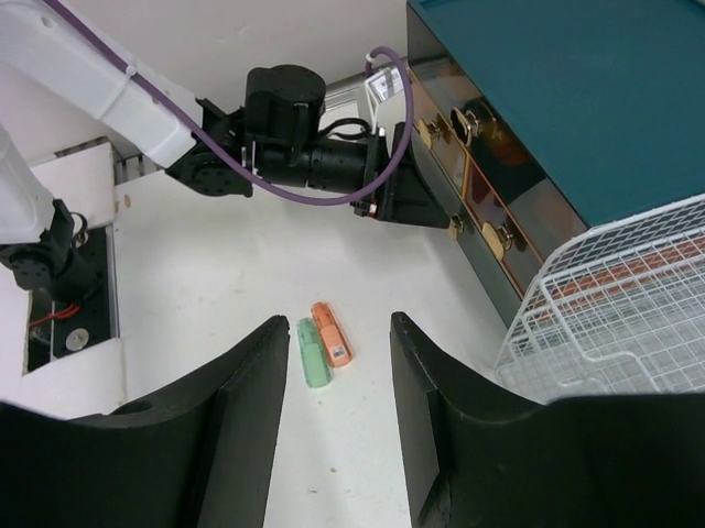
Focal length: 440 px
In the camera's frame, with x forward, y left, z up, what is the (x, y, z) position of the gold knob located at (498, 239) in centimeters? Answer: (40.8, -13.5, 2.6)
